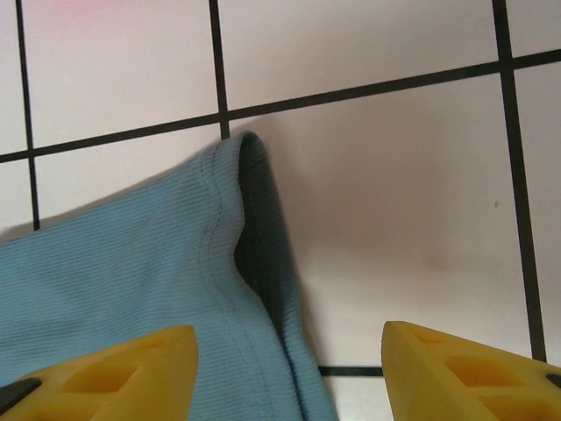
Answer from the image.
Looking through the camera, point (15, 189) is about 165mm away.
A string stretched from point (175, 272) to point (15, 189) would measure 97mm.
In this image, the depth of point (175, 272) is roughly 137mm.
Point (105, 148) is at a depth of 151mm.
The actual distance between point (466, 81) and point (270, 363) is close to 121mm.
